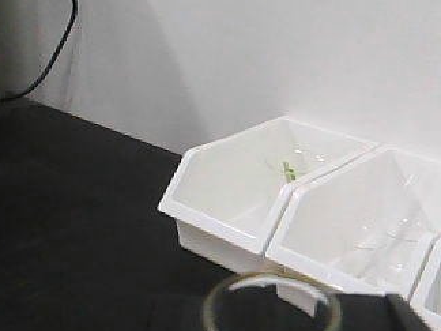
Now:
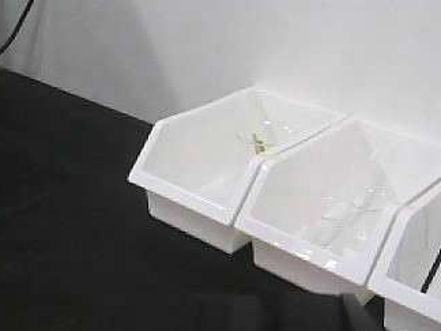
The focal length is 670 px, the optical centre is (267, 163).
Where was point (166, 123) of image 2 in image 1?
[196, 152]
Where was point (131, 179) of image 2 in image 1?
[161, 208]
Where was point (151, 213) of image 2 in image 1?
[181, 243]
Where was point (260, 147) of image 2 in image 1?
[291, 176]
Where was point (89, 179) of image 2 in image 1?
[119, 209]
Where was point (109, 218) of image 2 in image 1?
[139, 249]
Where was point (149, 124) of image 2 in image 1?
[179, 155]
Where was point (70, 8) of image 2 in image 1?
[103, 43]
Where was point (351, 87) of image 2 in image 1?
[384, 115]
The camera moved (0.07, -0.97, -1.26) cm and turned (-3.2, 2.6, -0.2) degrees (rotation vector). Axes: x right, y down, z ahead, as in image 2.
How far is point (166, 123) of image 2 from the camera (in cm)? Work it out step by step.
Same point in image 1: (196, 152)
Lens distortion: small
With the camera's turn undone = (196, 152) rotated by (3.2, -2.6, 0.2) degrees = (165, 114)
Shift in y = 114 - 123 = -9 px, too small to triangulate
Depth by eye ≈ 80.8 cm
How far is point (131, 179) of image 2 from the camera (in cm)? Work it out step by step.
Same point in image 1: (161, 208)
Lens distortion: small
With the camera's turn undone = (161, 208) rotated by (3.2, -2.6, 0.2) degrees = (130, 170)
Shift in y = 170 - 179 = -9 px, too small to triangulate
Depth by eye ≈ 79.1 cm
